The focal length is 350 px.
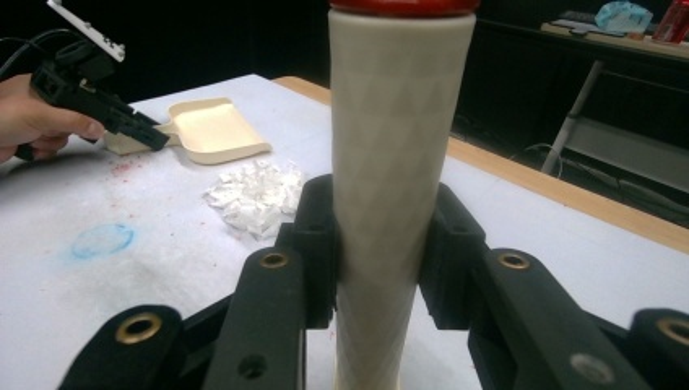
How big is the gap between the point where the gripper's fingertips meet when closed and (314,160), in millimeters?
357

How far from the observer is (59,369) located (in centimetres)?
22.5

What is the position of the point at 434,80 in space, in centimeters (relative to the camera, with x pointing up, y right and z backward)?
(2.1, 1.6, -6.4)

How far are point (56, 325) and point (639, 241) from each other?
0.53m

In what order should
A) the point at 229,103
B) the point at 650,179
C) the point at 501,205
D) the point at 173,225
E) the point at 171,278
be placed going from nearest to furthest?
the point at 171,278
the point at 173,225
the point at 501,205
the point at 229,103
the point at 650,179

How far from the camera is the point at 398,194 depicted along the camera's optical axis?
0.07 m

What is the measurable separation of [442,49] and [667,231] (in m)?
0.52

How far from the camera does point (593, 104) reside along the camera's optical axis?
140.7 cm

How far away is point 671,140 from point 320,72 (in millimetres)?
1396

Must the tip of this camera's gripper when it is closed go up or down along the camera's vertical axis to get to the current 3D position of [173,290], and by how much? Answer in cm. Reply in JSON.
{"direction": "down", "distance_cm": 7.0}

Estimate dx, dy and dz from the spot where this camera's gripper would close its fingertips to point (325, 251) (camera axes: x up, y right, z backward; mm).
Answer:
(-6, -13, 35)

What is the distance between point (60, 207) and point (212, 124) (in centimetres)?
22.6

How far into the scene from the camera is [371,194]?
7.5cm

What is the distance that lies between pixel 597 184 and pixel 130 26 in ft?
6.73

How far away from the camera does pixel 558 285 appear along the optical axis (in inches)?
2.53

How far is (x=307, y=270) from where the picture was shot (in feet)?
0.26

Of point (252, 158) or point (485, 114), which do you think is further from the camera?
point (485, 114)

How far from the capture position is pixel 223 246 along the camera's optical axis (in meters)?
0.32

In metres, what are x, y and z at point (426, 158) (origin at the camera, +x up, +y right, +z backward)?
(0.007, 0.017, -0.073)

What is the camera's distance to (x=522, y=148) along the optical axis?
1741 mm

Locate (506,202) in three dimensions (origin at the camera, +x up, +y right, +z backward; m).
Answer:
(-0.009, 0.190, -0.413)

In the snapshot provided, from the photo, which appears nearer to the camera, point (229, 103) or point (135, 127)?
point (135, 127)

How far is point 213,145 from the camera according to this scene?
1.539ft

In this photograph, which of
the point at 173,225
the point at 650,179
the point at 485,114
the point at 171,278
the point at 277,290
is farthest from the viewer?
the point at 485,114

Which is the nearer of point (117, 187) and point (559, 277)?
point (559, 277)

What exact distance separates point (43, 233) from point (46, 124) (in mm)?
114

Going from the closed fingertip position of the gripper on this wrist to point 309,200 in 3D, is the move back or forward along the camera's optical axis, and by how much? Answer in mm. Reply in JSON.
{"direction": "back", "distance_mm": 21}
